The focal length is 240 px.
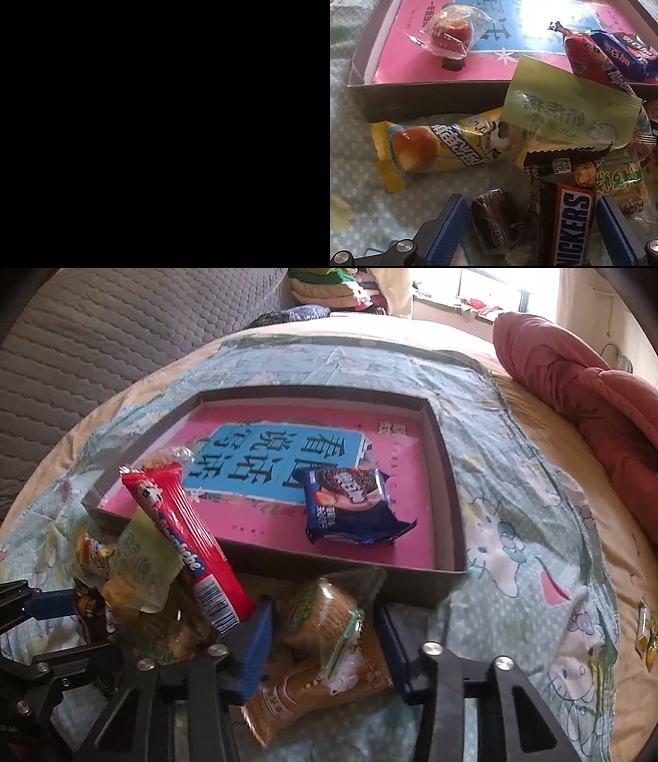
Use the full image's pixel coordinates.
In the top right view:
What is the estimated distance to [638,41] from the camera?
18.8 centimetres

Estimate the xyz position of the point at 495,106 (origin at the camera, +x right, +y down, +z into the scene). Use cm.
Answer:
(0.1, -1.8, 15.4)

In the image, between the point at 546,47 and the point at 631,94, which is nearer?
the point at 631,94

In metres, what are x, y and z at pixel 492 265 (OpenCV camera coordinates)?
(-0.003, 0.071, 0.112)

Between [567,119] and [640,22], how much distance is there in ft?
0.751

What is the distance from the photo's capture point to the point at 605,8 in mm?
263

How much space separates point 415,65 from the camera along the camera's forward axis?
0.559 ft

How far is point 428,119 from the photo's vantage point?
152 mm

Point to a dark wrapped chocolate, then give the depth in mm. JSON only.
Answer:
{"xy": [495, 224], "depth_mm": 108}

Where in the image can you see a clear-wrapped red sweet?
(449,33)

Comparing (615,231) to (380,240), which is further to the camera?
(380,240)

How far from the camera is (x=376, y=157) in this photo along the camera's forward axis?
12.9cm

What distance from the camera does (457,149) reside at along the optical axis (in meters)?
0.124

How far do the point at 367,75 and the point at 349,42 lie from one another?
7.8 cm

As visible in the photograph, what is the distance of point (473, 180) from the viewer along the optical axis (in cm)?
13.7

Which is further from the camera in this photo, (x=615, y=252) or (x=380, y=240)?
(x=380, y=240)

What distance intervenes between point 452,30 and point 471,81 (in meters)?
0.051

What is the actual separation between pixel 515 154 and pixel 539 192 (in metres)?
0.038

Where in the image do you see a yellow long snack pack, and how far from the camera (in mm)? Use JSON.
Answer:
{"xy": [447, 151], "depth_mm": 123}

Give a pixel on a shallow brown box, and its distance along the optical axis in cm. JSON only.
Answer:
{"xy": [432, 100], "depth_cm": 14.1}

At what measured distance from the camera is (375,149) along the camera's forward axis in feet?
0.425

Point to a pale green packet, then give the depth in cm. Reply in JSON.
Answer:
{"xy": [569, 108], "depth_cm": 12.9}

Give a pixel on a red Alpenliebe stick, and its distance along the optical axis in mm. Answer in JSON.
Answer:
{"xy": [593, 58], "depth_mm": 115}
